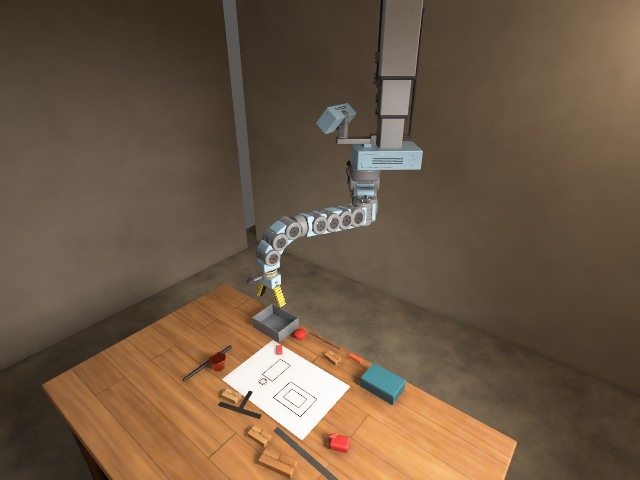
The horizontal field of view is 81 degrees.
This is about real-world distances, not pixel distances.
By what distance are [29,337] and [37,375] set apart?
30.0 centimetres

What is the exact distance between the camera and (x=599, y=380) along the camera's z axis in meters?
2.505

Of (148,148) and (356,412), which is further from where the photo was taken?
(148,148)

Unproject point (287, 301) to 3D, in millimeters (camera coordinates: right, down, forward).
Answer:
(-284, 537, 3288)

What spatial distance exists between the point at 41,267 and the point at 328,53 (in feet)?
8.491

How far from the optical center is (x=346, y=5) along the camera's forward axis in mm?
2658

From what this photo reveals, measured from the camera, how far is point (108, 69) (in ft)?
8.499

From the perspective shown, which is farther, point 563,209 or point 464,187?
point 464,187

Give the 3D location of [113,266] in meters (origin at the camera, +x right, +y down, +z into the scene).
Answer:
(-1.656, 0.213, 3.018)

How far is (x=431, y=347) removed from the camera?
278.3 cm

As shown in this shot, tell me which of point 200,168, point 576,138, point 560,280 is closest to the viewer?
point 576,138

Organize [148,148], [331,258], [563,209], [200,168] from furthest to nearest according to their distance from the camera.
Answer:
[331,258], [200,168], [148,148], [563,209]

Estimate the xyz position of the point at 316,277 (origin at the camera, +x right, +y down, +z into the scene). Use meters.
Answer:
(-0.034, 0.362, 3.628)

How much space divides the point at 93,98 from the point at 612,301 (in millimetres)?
3596

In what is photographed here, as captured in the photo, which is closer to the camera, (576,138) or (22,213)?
(576,138)

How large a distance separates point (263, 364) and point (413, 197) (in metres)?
1.792

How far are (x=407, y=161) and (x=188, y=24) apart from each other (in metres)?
2.287

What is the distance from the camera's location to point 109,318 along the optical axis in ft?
10.127

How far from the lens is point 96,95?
8.458 ft

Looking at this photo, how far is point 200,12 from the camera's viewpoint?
298.6 centimetres

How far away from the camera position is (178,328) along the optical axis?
1.851 metres

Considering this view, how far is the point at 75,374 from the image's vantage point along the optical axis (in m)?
1.592

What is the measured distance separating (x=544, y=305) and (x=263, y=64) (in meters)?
2.944
